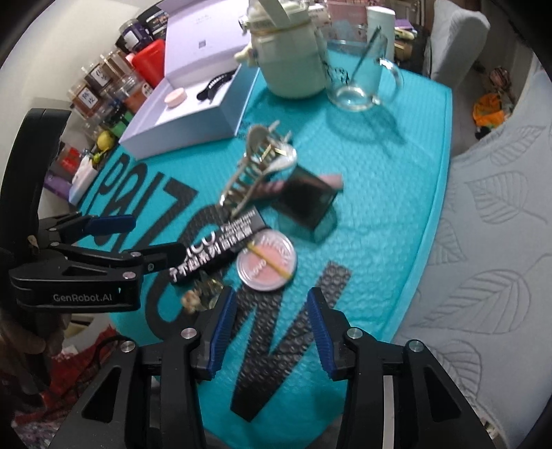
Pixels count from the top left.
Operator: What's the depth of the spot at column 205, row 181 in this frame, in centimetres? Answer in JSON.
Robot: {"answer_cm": 25.8}
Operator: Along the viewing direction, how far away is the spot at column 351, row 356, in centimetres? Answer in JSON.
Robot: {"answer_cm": 6.6}
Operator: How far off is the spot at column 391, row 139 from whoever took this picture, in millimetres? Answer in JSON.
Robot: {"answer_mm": 209}
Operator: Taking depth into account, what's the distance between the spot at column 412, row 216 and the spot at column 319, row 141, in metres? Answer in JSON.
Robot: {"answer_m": 0.136}
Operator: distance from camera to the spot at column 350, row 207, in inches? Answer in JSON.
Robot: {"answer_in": 7.7}
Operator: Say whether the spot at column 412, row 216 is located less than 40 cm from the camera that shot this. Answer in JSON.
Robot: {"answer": true}
